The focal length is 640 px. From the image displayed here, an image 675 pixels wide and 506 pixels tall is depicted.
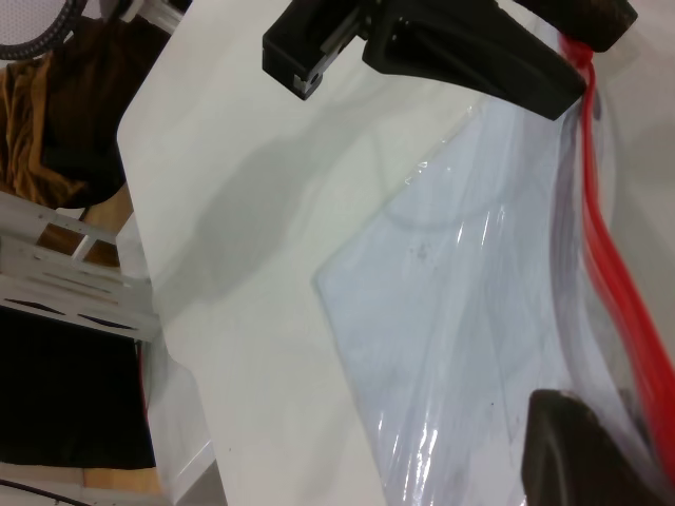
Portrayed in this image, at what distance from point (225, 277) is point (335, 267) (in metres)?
0.14

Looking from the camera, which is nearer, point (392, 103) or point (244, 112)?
point (392, 103)

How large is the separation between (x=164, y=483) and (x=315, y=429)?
2.356ft

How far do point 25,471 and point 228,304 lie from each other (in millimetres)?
740

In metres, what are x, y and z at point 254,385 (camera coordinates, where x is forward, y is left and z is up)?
(0.454, 0.055, -0.090)

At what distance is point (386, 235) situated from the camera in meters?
0.40

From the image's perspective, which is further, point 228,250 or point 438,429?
point 228,250

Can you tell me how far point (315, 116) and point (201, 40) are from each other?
0.29 metres

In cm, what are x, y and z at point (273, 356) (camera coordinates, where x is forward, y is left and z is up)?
(44.8, 4.1, -6.9)

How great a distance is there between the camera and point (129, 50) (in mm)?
1582

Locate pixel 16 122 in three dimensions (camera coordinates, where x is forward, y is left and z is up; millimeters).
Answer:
(1745, 850, 366)

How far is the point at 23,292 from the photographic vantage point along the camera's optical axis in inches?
40.87

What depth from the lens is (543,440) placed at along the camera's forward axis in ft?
0.35

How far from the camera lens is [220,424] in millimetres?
471

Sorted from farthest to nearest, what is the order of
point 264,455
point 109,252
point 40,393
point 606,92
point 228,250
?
1. point 109,252
2. point 40,393
3. point 228,250
4. point 264,455
5. point 606,92

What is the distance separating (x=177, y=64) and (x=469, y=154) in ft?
1.64

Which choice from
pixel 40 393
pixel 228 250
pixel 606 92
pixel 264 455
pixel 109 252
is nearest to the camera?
pixel 606 92

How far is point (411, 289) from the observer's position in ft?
1.20

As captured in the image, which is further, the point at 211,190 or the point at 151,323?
the point at 151,323

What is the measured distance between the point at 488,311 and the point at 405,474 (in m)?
0.09

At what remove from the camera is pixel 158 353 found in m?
1.15

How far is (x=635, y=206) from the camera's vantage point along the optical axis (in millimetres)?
283

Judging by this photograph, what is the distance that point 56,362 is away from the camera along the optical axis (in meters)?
1.09
